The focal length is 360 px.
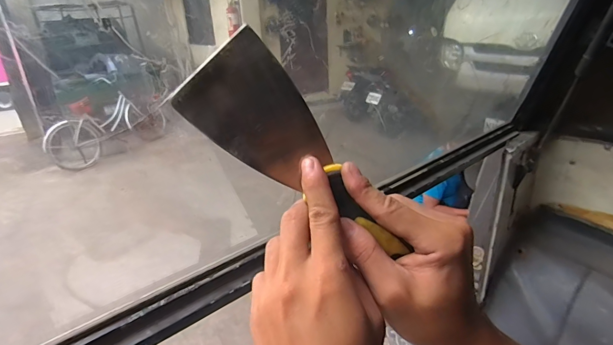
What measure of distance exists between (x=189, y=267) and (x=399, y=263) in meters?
0.739

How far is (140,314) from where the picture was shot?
30.3 centimetres

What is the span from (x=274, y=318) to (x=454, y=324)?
0.106m

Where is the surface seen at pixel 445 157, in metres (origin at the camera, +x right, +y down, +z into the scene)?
(0.228, -0.025, 0.586)

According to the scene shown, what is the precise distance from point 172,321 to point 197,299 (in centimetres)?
2.7

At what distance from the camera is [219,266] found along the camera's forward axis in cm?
35.1

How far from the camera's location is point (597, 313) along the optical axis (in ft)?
2.238

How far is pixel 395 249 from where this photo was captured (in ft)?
0.770

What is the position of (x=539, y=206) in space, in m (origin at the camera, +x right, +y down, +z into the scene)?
(0.558, 0.081, 0.852)

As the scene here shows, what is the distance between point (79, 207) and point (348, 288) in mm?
769

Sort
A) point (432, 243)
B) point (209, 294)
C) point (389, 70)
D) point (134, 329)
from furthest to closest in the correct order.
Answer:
point (389, 70), point (209, 294), point (134, 329), point (432, 243)

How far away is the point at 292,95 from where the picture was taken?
0.219 m

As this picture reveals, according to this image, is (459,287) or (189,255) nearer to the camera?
(459,287)

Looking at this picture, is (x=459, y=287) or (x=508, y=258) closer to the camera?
(x=459, y=287)

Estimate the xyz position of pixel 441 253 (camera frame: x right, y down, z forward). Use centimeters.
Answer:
(7.7, 4.6, 20.3)

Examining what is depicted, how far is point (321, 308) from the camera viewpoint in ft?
0.597

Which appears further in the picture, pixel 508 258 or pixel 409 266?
pixel 508 258

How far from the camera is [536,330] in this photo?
75.8 cm

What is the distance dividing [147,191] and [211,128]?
2.309 ft

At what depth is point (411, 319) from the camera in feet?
0.687

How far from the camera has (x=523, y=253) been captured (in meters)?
0.821

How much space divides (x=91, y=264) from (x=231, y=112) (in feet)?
2.356

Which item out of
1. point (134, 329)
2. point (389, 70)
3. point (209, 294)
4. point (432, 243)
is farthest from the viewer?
point (389, 70)
